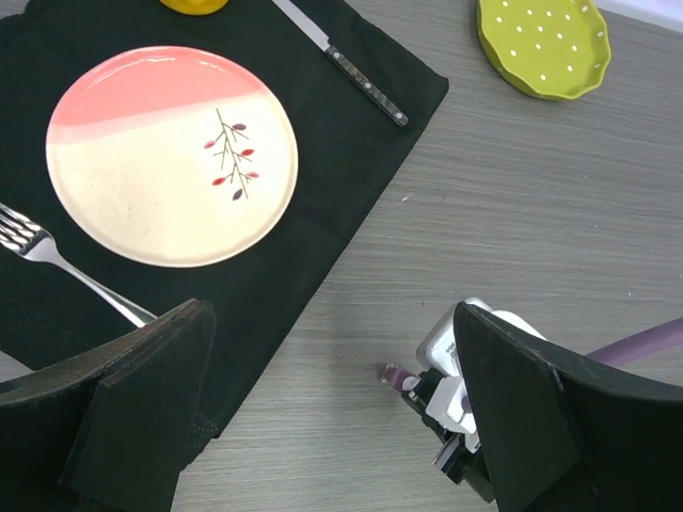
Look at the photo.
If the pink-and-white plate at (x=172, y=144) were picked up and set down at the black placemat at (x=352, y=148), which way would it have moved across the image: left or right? right
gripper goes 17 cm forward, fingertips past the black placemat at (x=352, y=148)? no
